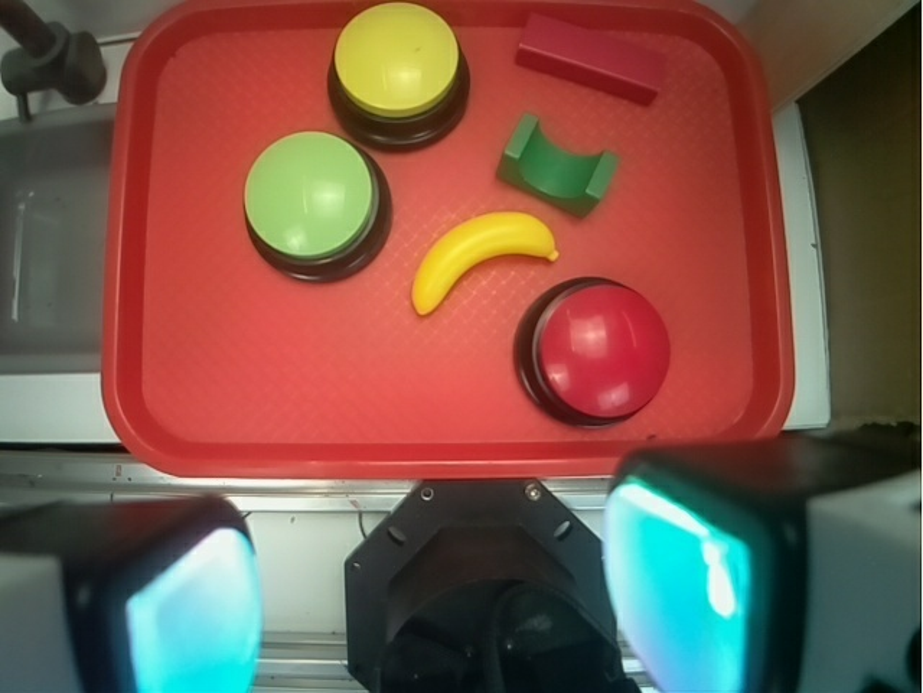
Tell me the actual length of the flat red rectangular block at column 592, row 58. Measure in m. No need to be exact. 0.09m.
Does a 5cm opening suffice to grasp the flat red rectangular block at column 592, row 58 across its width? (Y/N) Y.
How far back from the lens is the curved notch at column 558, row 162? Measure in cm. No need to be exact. 28cm.
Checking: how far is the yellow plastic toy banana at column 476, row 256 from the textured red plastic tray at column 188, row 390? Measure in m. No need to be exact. 0.19m.
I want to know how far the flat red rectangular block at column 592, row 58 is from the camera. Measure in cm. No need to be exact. 29cm.
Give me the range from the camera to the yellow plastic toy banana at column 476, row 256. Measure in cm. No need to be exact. 27cm.
